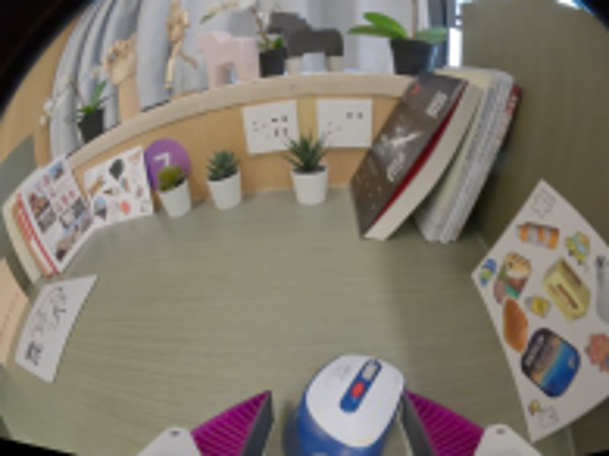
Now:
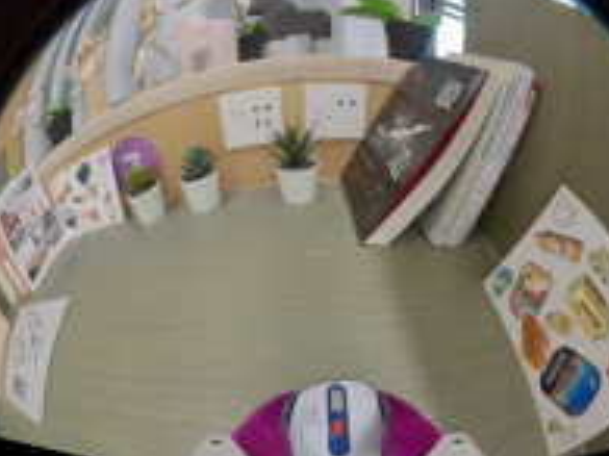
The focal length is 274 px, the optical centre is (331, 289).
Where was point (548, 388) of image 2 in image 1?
[528, 370]
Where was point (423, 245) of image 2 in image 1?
[418, 240]
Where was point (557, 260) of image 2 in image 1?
[535, 248]
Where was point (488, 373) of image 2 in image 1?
[469, 351]
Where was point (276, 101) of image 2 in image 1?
[292, 113]
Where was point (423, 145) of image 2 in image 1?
[413, 150]
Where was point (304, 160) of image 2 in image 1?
[316, 166]
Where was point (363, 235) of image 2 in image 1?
[363, 230]
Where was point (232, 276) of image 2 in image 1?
[248, 261]
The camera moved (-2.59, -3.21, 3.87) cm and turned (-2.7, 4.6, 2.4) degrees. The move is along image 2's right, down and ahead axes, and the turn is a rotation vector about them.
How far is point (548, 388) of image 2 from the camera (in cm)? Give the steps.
In image 1: (528, 370)
Lens distortion: too large to triangulate
Depth ≈ 17.1 cm
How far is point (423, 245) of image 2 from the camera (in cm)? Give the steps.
In image 1: (418, 240)
Lens distortion: small
Corrected for the turn = (418, 240) rotated by (2.7, -4.6, -2.4) degrees = (393, 225)
Shift in x = 393 - 423 = -30 px
Pixels from centre = 393 - 331 = 62 px
Depth = (focal length × move right - pixels from centre × move ahead) / shift = (274 × (-2.59) - 62 × 3.87) / (-30) = (-709.66 - 239.94) / (-30) = -949.6 / (-30) = 31.7 cm
